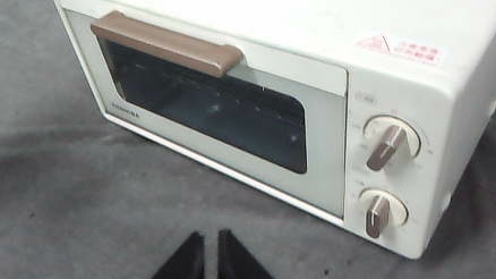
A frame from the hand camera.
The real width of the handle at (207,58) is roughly 2.3 centimetres.
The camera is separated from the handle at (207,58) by 36.1 centimetres.
